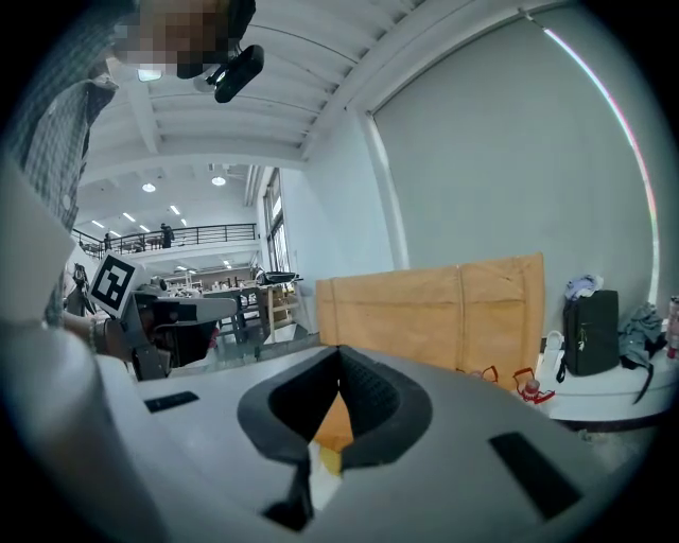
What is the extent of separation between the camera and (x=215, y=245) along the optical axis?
552.3 centimetres

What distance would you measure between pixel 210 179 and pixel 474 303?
306.90 inches

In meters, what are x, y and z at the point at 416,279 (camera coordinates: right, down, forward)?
(0.477, 0.062, 0.922)

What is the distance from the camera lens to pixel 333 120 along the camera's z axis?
137.4 centimetres

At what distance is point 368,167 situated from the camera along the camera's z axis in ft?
3.793

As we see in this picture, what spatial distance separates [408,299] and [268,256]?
5671mm

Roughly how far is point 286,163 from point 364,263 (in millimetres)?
1755

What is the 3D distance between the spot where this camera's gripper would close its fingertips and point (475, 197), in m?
1.150

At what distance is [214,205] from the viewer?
5.357 m

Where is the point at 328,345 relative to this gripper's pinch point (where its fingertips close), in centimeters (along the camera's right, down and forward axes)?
(-10.8, 84.3, 168.3)

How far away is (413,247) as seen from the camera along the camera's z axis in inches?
45.69

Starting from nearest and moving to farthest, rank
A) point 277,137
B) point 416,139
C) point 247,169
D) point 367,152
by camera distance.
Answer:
point 416,139 → point 367,152 → point 277,137 → point 247,169

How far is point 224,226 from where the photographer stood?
5.690 m

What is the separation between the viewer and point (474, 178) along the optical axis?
2.350 feet

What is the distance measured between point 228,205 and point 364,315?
7137 mm

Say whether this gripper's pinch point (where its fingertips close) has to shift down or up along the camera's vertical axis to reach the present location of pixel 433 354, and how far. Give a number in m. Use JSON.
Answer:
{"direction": "down", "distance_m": 0.480}

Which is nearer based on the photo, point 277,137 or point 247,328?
point 277,137

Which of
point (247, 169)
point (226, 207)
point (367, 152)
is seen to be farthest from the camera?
point (226, 207)

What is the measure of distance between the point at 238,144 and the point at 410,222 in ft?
6.996

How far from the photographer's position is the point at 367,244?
1.293 meters

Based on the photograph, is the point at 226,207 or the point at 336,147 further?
the point at 226,207

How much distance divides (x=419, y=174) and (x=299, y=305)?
1889 millimetres

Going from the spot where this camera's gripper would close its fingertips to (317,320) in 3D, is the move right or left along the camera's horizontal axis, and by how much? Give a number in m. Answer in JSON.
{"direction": "left", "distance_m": 0.250}

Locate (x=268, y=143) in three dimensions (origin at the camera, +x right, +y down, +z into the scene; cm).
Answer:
(-90.2, -164.2, 169.0)

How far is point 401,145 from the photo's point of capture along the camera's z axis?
1058 millimetres

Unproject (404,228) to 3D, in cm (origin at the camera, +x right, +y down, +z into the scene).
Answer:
(52.5, -32.2, 119.5)

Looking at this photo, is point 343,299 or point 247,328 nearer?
point 343,299
